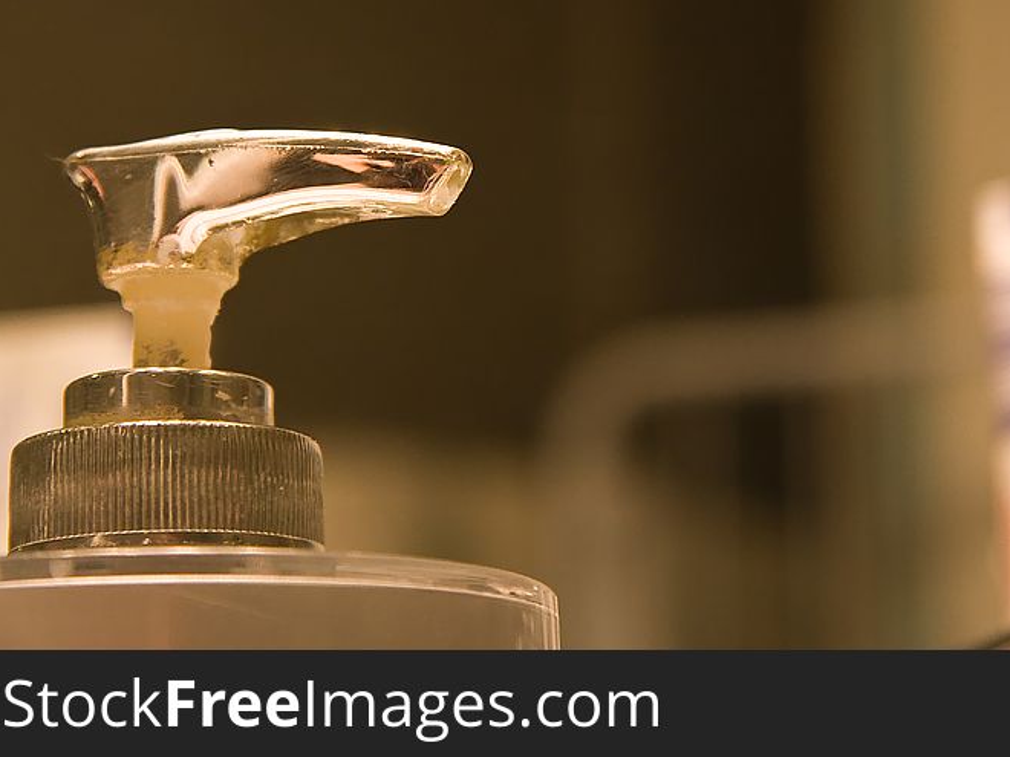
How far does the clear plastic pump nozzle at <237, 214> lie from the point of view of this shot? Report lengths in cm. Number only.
27.5
